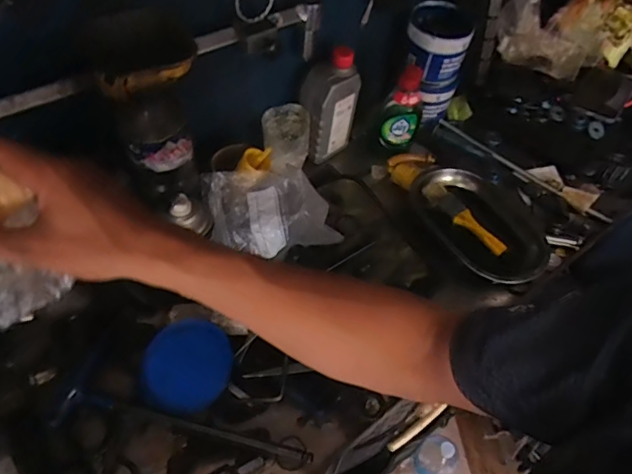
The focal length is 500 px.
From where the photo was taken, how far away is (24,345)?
0.590 metres

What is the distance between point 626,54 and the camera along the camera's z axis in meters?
0.920

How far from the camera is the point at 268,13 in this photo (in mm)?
583

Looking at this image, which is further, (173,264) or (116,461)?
(116,461)

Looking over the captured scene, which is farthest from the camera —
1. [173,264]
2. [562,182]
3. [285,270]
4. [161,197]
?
[562,182]

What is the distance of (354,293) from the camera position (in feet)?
1.242

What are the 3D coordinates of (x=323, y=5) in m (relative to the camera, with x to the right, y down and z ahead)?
(0.009, -0.299, 0.640)

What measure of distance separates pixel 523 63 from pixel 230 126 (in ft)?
1.761

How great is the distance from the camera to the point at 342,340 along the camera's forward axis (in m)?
0.387

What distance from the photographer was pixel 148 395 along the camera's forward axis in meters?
0.554

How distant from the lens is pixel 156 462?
21.38 inches

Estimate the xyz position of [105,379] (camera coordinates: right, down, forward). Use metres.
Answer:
(-0.246, 0.167, 0.580)

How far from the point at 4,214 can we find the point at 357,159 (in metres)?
0.603

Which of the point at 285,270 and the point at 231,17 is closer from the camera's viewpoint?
the point at 285,270

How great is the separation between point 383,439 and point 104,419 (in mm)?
479

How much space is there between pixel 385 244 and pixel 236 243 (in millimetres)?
215

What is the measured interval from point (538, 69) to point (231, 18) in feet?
1.953

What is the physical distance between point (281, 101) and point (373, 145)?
0.175 m

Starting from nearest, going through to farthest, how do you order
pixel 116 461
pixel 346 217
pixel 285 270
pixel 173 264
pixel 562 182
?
pixel 173 264, pixel 285 270, pixel 116 461, pixel 346 217, pixel 562 182

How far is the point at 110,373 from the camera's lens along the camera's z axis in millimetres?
588

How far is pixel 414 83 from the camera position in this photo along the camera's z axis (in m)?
0.727

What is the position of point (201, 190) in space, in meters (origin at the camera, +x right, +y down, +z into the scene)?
(-0.148, -0.060, 0.643)

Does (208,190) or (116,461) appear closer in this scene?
(116,461)
